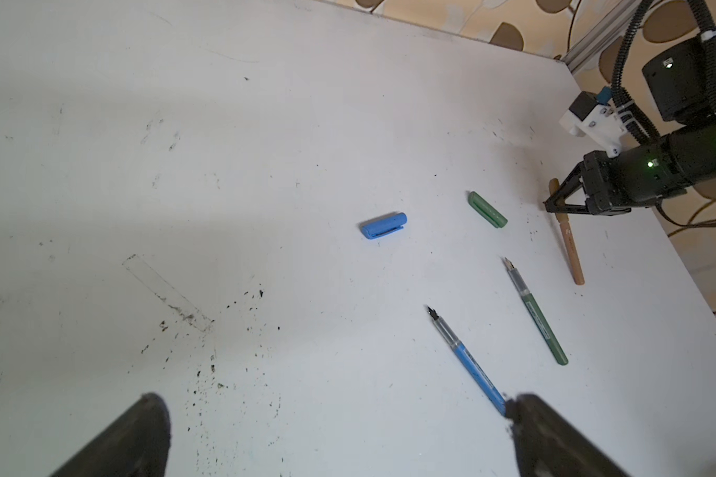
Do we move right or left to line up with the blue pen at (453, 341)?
right
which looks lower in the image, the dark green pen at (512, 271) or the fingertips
the fingertips
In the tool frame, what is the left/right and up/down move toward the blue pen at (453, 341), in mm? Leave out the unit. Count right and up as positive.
116, -180
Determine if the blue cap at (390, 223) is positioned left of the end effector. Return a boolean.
false
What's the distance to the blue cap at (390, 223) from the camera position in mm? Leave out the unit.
387
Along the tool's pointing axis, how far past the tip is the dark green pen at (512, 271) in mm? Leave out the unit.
293
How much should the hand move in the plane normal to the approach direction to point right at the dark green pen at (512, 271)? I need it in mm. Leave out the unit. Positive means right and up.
214, -165
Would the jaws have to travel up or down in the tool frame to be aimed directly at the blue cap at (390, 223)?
down
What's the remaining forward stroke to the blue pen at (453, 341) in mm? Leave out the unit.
203
